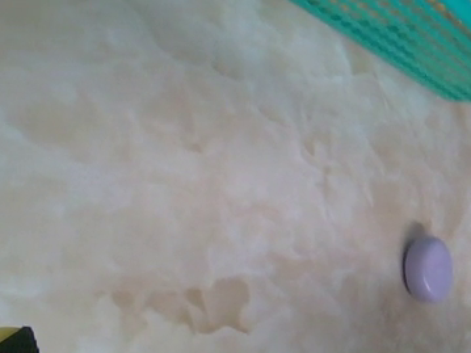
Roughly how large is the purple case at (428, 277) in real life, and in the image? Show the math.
True span: about 4.7 cm
Edges: (428, 236), (428, 302)
Apparent span = 302 - 236 = 66 px
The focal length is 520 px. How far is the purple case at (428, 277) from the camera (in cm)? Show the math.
Depth = focal length * true span / apparent span = 520 * 4.7 / 66 = 37.0 cm
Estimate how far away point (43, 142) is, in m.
0.193
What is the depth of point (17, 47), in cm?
18.9
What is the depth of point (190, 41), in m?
0.250
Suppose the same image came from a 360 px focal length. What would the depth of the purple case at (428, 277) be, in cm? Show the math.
Depth = focal length * true span / apparent span = 360 * 4.7 / 66 = 25.6 cm
